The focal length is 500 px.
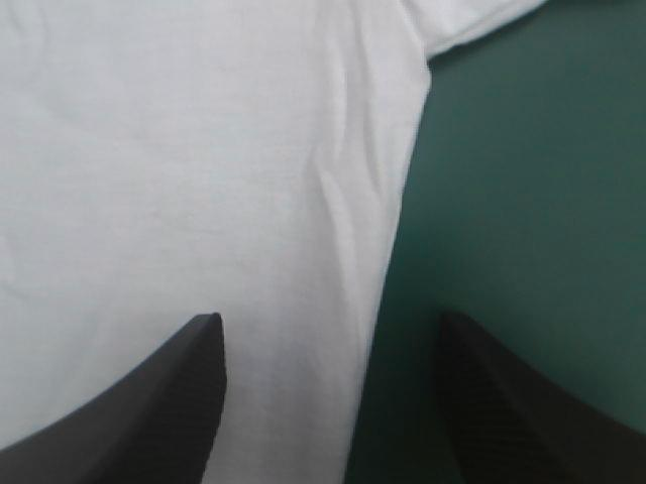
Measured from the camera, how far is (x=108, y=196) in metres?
0.141

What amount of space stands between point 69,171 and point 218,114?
47 millimetres

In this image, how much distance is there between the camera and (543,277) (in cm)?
12.6

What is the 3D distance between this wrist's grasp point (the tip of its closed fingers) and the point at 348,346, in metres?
0.007

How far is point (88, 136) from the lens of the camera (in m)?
0.144

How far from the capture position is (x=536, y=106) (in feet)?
0.422

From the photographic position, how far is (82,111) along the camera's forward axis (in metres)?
0.144

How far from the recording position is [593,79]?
12.7 centimetres

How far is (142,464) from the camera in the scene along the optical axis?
0.239ft

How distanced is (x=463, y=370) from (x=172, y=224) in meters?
0.084

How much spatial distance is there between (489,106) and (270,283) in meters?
0.074

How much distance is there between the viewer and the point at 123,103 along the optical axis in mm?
142

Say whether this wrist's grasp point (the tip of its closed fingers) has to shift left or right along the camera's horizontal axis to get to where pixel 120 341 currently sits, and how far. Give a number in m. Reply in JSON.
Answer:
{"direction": "left", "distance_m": 0.056}

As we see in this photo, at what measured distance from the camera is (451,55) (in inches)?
5.23

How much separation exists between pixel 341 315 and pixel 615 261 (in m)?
0.068

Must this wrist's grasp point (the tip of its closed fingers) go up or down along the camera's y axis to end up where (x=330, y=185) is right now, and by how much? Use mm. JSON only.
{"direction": "up", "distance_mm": 41}

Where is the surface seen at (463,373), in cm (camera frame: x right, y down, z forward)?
(2.9, 3.2, 10.2)

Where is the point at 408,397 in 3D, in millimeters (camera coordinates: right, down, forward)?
(22, 46, 128)

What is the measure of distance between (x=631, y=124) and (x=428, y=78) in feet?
0.168

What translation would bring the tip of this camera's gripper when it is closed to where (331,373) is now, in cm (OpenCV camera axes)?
(0.1, 0.7, 0.4)

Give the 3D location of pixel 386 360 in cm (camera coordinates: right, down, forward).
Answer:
(1.7, 3.7, 12.9)

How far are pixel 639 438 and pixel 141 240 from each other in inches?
4.66
